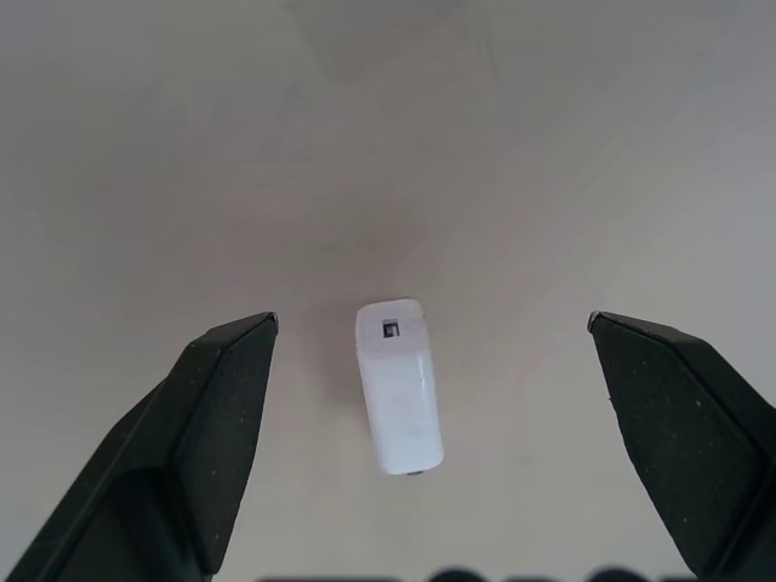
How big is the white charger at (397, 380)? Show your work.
Actual size ≈ 5.5 cm
Edges: (385, 301), (412, 473)
Size in the image = √((412 − 385)² + (473 − 301)²) = 174 px
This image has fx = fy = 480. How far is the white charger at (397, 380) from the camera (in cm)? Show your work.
Depth = focal length × actual size / size in the image = 480 × 5.5 / 174 = 15.2 cm
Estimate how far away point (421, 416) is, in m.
0.144
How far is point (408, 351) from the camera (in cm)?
13.7
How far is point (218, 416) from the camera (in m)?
0.070
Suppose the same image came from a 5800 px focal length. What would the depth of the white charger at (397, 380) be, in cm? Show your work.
Depth = focal length × actual size / size in the image = 5800 × 5.5 / 174 = 183.3 cm
